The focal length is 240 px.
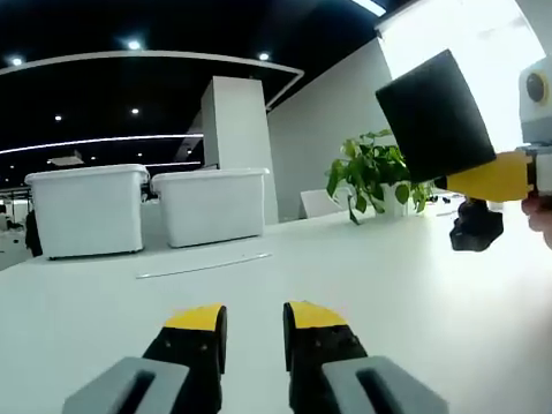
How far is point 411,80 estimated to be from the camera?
9.4 centimetres

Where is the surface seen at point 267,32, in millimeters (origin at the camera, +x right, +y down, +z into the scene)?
(-59, -2159, 2474)

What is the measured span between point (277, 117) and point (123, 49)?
312.1 cm

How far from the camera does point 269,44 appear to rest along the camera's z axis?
271.4 cm

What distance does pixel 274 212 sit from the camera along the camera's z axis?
308.8 centimetres

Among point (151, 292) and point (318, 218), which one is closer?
point (151, 292)

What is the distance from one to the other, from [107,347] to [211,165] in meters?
3.239

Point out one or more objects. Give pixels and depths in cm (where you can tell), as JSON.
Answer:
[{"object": "potted plant", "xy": [376, 171], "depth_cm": 76.6}, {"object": "desk", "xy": [341, 286], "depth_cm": 30.2}, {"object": "black knob", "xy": [475, 226]}]

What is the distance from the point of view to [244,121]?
10.542 feet

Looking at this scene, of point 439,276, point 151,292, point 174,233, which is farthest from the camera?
point 174,233

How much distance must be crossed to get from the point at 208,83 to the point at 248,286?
3954 millimetres

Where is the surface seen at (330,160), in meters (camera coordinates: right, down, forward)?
(0.786, -0.652, 3.404)

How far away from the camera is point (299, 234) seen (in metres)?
0.798

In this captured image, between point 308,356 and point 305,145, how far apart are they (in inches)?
154.78

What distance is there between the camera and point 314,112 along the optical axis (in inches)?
141.52

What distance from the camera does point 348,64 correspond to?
282.1cm

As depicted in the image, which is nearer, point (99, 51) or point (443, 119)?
point (443, 119)

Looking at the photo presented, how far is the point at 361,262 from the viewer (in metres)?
0.391
